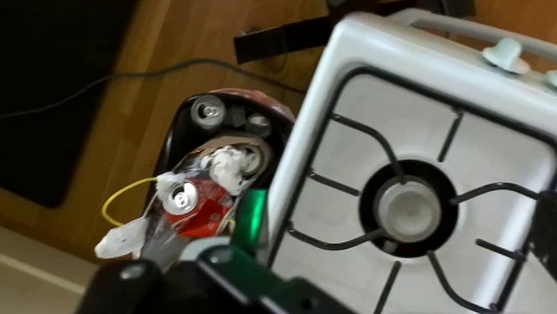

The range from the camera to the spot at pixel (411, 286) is 0.495 metres.
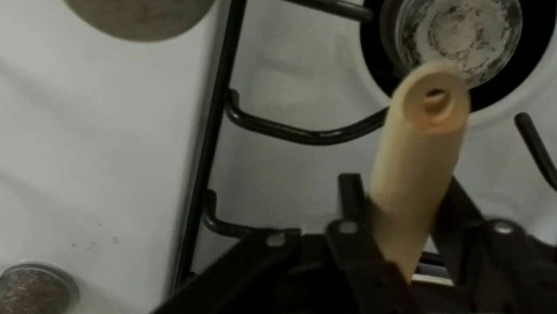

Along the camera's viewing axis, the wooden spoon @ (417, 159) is 0.138 metres out.
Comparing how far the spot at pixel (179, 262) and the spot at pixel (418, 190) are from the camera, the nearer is the spot at pixel (418, 190).
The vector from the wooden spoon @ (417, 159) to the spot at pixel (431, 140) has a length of 0.008 metres.
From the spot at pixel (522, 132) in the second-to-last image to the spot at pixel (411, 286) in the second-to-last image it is 0.187 metres.
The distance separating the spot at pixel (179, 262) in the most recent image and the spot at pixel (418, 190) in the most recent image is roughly 0.176 metres.
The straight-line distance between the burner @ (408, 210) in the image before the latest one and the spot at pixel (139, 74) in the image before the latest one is 1.197 metres.
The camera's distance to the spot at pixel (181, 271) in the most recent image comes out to 0.285 metres.
